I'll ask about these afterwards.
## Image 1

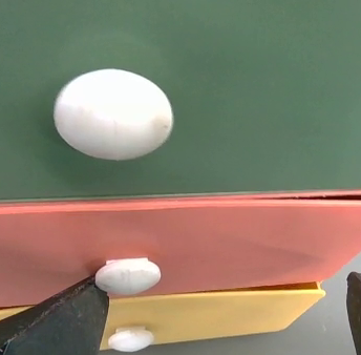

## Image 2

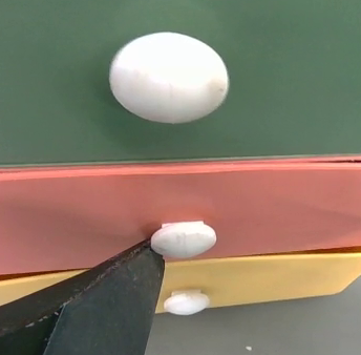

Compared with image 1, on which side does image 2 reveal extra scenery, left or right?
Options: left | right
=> left
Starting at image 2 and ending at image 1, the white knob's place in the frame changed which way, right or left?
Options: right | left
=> left
